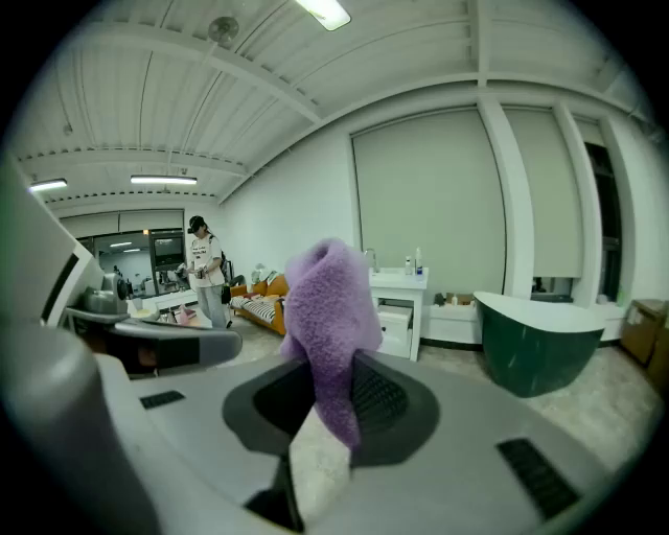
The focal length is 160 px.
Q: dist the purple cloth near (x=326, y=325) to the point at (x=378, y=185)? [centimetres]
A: about 191.5 centimetres
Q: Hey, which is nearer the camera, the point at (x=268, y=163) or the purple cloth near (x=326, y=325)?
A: the purple cloth near (x=326, y=325)
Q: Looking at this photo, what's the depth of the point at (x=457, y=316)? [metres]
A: about 1.233 metres
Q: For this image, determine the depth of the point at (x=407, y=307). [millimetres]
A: about 1107 millimetres
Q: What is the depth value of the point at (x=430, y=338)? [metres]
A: about 1.392 metres
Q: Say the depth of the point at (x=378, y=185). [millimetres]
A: about 1652 millimetres
